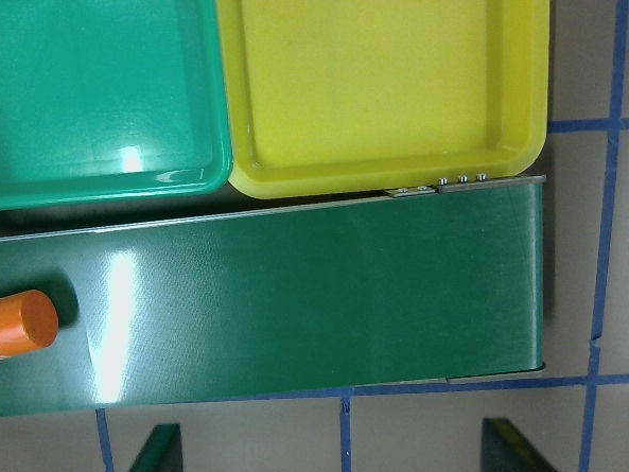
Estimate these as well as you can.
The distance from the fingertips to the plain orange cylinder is 29.9 centimetres.
